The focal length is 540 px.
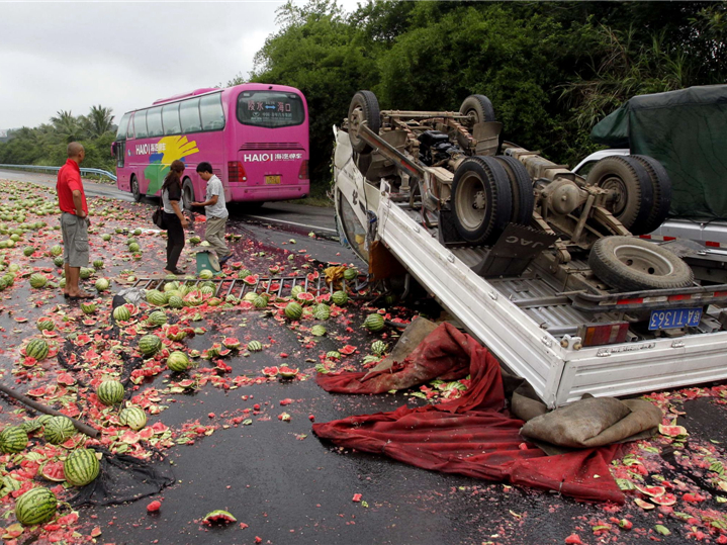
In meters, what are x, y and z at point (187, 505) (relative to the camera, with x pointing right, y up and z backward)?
(-1.24, -1.64, -3.76)

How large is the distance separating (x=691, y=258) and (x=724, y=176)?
1.25m

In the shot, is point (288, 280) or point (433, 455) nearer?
point (433, 455)

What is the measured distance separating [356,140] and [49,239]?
380 inches

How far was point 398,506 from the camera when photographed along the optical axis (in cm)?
383

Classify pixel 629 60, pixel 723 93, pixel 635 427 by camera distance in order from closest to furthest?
pixel 635 427 < pixel 723 93 < pixel 629 60

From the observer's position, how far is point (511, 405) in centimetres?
507

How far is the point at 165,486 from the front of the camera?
3953 mm

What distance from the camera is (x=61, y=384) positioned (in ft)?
18.0

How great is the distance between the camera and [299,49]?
28518 mm

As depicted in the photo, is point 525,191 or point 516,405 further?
point 525,191

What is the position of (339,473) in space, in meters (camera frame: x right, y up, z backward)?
(-0.19, -1.56, -4.21)

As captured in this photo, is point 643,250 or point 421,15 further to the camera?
point 421,15

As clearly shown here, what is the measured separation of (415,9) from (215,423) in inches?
817

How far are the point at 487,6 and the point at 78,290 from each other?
16.8 meters

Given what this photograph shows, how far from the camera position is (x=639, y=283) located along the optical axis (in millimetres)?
5164

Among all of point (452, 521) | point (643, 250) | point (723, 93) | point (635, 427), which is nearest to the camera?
point (452, 521)

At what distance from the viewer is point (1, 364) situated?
6.08m

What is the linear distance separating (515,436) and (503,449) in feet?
0.76

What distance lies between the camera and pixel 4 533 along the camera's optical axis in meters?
3.36

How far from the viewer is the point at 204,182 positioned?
57.6ft

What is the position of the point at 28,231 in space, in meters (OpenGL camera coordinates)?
(-9.38, 1.16, -14.72)

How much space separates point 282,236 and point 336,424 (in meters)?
10.5
